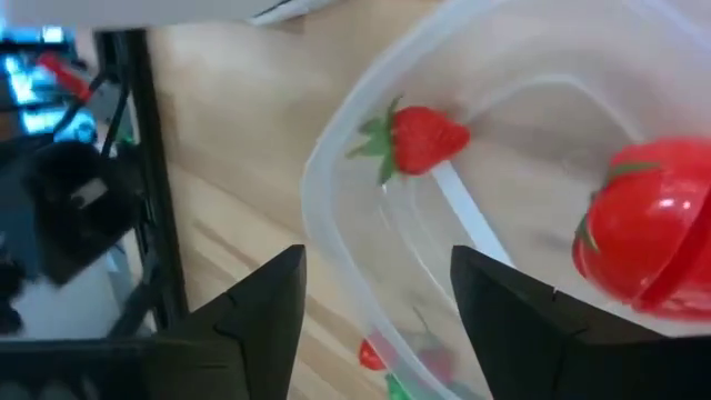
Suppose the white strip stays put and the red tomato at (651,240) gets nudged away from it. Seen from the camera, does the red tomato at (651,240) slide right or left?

Right.

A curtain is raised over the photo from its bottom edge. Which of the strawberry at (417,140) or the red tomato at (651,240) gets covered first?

The red tomato.

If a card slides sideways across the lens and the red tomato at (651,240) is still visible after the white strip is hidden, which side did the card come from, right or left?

Left.

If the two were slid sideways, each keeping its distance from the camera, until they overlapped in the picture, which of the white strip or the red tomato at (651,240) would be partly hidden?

The white strip.

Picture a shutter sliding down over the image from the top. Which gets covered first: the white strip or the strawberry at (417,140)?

The strawberry.

